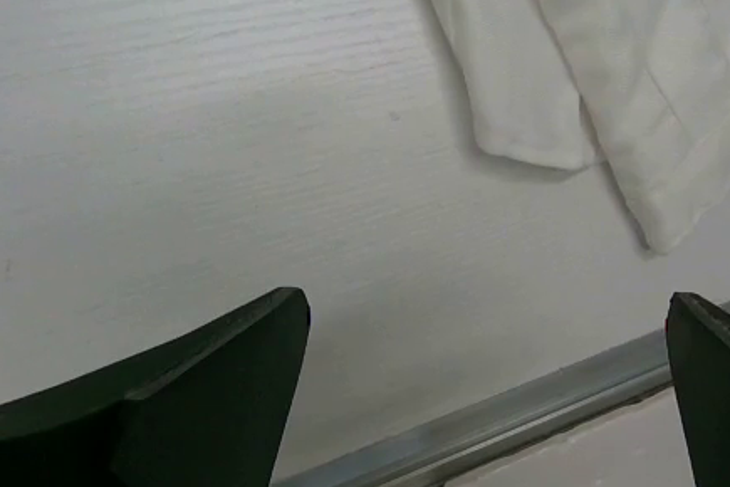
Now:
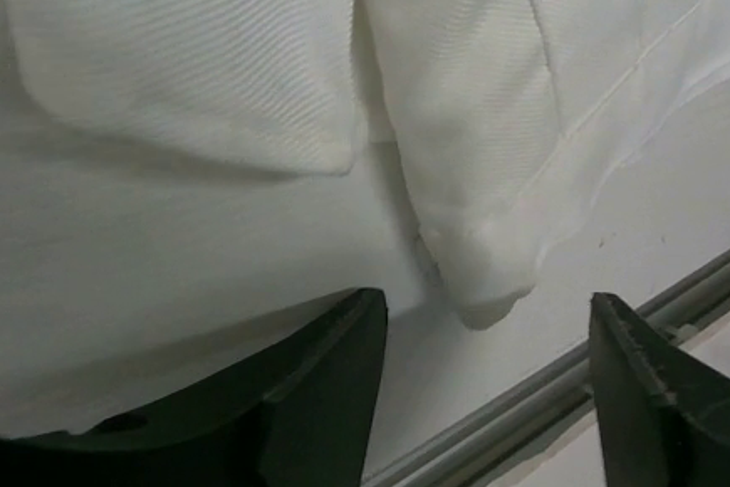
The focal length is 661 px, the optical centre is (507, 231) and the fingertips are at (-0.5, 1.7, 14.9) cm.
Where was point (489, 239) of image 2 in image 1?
[658, 202]
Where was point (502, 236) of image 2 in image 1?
[666, 201]
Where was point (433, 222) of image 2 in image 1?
[632, 198]
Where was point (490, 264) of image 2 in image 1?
[663, 218]
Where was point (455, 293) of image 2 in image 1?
[647, 235]
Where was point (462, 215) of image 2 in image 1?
[641, 190]
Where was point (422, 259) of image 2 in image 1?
[630, 218]
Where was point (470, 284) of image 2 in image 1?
[654, 230]
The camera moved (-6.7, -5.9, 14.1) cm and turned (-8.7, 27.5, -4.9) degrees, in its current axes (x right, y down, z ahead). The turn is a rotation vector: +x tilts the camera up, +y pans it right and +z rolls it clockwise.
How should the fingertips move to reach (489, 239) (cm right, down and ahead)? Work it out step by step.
Match in image 1: (658, 202)
Lens distortion: small
Without the rotation = (658, 202) rotated by (8.7, -27.5, 4.9) degrees = (341, 97)
Shift in x = 341 − 489 = -148 px
Pixels from centre = 341 − 507 = -166 px
Depth = (focal length × move right − pixels from centre × move ahead) / shift = (661 × (-6.7) − (-166) × 14.1) / (-148) = (-4428.7 − (-2340.6)) / (-148) = -2088.1 / (-148) = 14.1 cm
Right of the camera = (x − centre x) × depth / focal length = (489 − 507) × 14.1 / 661 = -0.4 cm
Down from the camera = (y − centre y) × depth / focal length = (239 − 231) × 14.1 / 661 = 0.2 cm
Offset = (right, down, depth) − fingertips = (-0.4, 0.2, 14.1) − (-0.5, 1.7, 14.9) = (0.1, -1.5, -0.8) cm
Between the fingers? maybe
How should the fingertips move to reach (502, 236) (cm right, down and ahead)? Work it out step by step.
Match in image 1: (666, 201)
Lens distortion: small
Without the rotation = (666, 201) rotated by (8.7, -27.5, 4.9) degrees = (349, 97)
Shift in x = 349 − 502 = -153 px
Pixels from centre = 349 − 507 = -158 px
Depth = (focal length × move right − pixels from centre × move ahead) / shift = (661 × (-6.7) − (-158) × 14.1) / (-153) = (-4428.7 − (-2227.8)) / (-153) = -2200.9 / (-153) = 14.4 cm
Right of the camera = (x − centre x) × depth / focal length = (502 − 507) × 14.4 / 661 = -0.1 cm
Down from the camera = (y − centre y) × depth / focal length = (236 − 231) × 14.4 / 661 = 0.1 cm
Offset = (right, down, depth) − fingertips = (-0.1, 0.1, 14.4) − (-0.5, 1.7, 14.9) = (0.4, -1.6, -0.5) cm
Between the fingers? maybe
